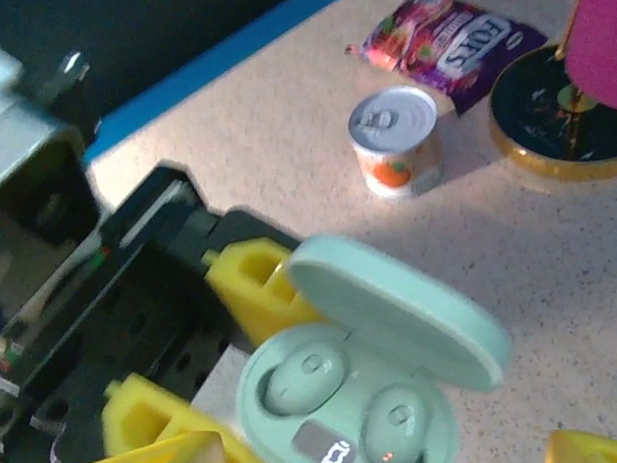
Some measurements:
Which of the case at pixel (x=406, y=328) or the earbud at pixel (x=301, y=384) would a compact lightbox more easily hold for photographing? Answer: The earbud.
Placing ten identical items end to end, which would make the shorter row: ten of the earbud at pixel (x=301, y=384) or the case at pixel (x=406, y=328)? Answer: The earbud.
